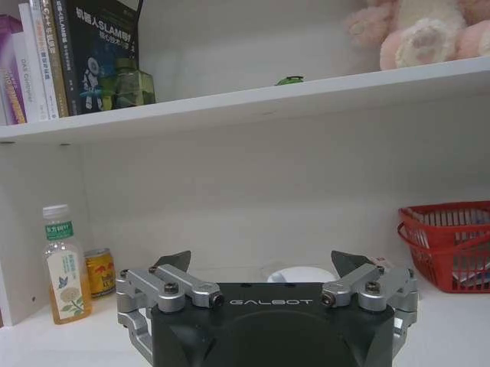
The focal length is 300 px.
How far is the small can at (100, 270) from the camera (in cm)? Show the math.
Actual size: about 9.3 cm
Endpoints: (97, 249), (105, 294)
Size in the image = sqrt((105 - 97)^2 + (294 - 249)^2) = 46 px
Depth = focal length * actual size / size in the image = 300 * 9.3 / 46 = 60.7 cm
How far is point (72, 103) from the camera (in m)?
0.520
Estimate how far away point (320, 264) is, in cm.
66.4
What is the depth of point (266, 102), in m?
0.428
